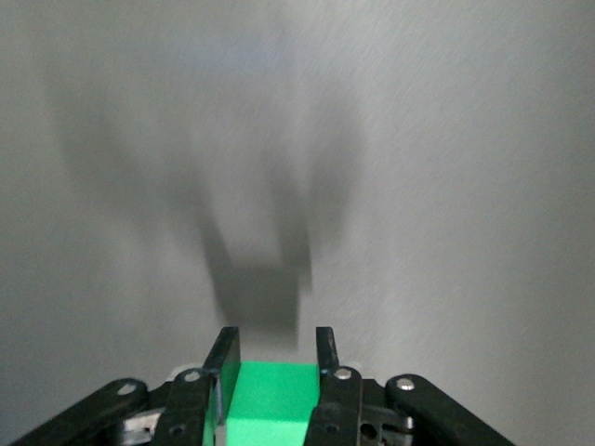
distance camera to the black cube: Not in frame
the spot at (559,317) range from camera: 192 millimeters
green cube position in the image: (270,401)
